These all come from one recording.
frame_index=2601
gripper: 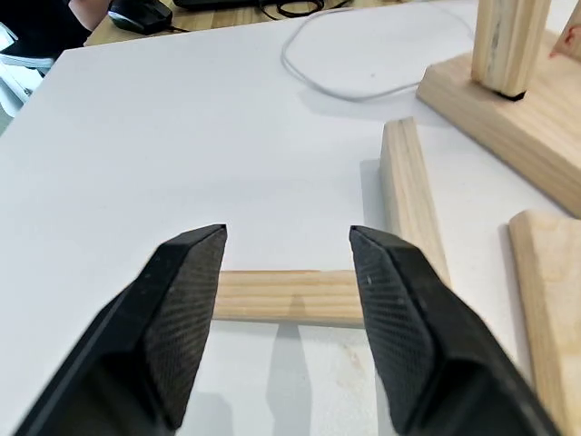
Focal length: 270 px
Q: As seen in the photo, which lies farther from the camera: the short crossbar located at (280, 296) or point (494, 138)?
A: point (494, 138)
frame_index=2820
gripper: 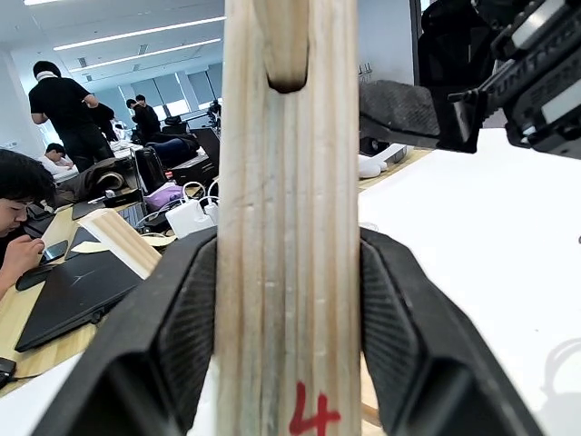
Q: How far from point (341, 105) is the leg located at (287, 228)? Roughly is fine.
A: 39 mm
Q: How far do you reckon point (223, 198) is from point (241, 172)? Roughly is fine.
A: 9 mm
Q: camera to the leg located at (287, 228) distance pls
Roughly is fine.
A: 77 mm
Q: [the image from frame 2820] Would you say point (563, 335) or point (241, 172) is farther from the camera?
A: point (563, 335)
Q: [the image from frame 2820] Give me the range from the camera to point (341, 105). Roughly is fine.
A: 79 mm
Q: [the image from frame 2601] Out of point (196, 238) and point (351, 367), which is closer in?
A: point (196, 238)
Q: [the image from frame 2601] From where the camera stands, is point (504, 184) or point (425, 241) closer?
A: point (425, 241)
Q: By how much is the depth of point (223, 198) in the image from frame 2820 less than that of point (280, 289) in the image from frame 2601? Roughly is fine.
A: 75 mm
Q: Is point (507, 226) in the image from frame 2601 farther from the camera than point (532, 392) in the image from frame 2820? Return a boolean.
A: false
